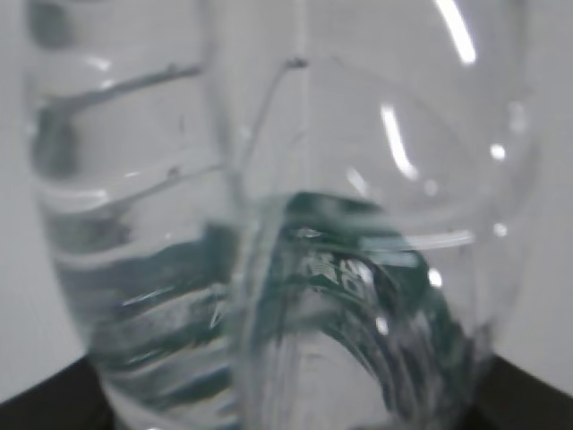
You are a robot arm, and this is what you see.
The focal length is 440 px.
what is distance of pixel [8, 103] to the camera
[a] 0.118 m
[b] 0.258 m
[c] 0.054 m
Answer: [b] 0.258 m
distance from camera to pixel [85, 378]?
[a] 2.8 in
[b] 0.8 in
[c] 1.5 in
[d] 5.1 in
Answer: [a] 2.8 in
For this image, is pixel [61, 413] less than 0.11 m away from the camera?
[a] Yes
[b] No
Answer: [a] Yes
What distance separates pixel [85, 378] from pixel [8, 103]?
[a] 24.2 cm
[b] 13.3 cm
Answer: [a] 24.2 cm
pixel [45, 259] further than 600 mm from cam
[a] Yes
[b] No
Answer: [b] No
